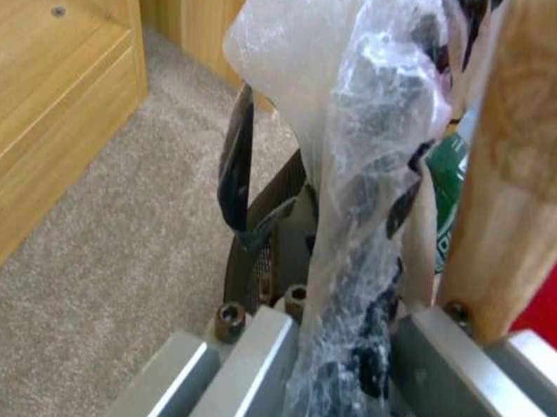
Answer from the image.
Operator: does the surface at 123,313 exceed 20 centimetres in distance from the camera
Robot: Yes.
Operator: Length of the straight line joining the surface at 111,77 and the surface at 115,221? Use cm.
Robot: My estimate is 13.3 centimetres.
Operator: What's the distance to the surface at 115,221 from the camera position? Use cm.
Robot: Roughly 41.5 centimetres.
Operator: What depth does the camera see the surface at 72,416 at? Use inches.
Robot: That's 12.8 inches.
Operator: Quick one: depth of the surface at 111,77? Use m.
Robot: I'd estimate 0.424 metres.
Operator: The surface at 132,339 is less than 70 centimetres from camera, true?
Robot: Yes.
